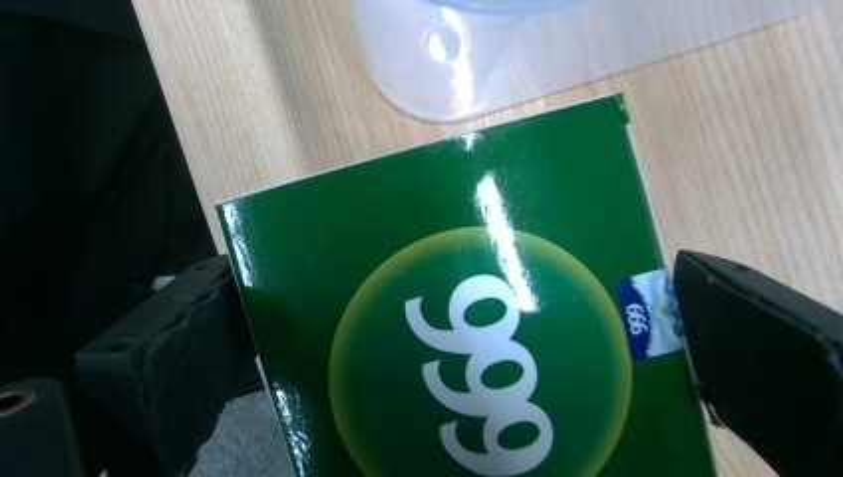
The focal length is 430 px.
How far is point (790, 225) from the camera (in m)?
0.16
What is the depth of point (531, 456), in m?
0.08
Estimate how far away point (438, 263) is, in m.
0.08
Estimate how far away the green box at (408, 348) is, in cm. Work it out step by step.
True span ≈ 7.5 cm
Edge pixels: (268, 384), (669, 282)
Span in the image = √((669 − 268)² + (384 − 282)²) = 414 px
Depth = focal length × true span / span in the image = 430 × 7.5 / 414 = 7.8 cm
